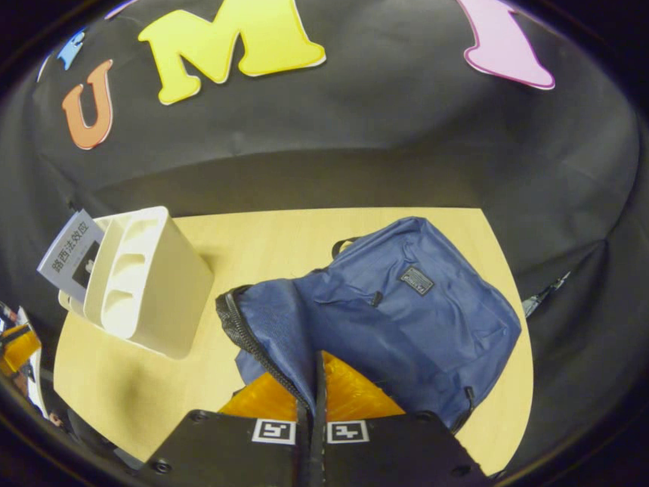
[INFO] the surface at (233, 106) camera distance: 35 cm.
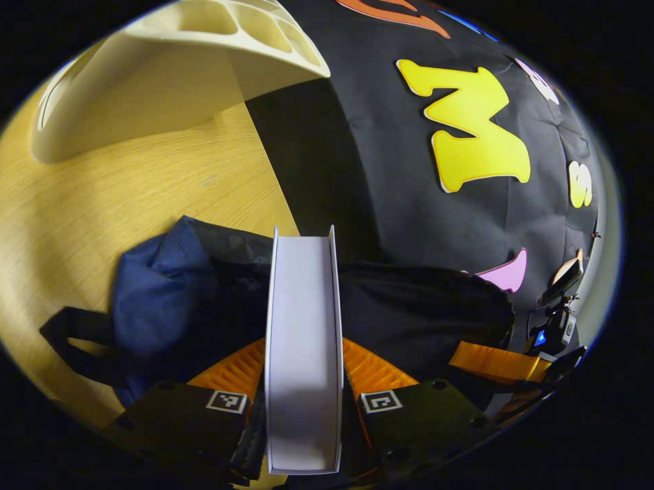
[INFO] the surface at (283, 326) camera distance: 10 cm.
